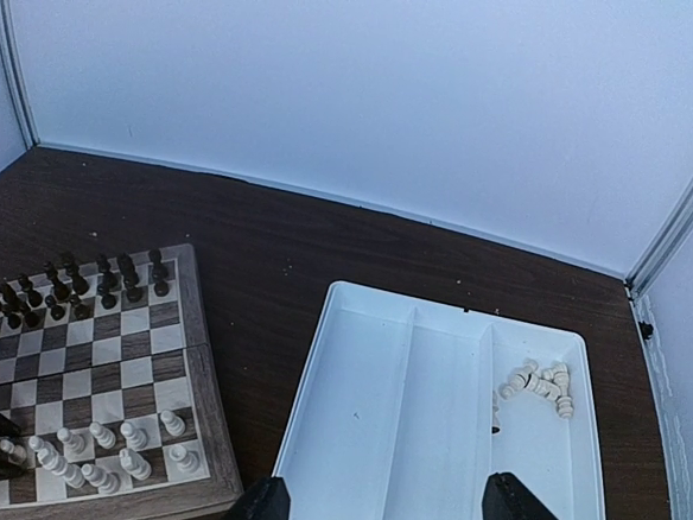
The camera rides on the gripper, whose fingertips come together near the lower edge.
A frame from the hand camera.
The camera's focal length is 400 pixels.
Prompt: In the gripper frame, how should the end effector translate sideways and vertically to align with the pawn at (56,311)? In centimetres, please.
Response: The sideways and vertical offset from the gripper's axis to the pawn at (56,311) is 32.9 cm to the left and 6.7 cm down.

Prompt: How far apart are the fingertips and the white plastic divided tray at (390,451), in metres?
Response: Around 0.242 m, I'd say.

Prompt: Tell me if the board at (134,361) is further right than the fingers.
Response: Nope.

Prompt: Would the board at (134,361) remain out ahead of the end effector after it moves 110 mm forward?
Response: Yep.

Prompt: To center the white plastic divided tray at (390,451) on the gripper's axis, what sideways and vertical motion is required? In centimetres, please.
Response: Go 0.7 cm to the right and 17.1 cm down.

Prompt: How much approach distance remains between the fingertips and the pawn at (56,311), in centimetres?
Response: 21.3 cm ahead.

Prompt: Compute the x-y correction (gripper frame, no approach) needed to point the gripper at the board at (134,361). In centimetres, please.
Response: In the gripper's own frame, pointing the fingers straight at the board at (134,361) calls for a shift of 22.1 cm to the left and 10.2 cm down.

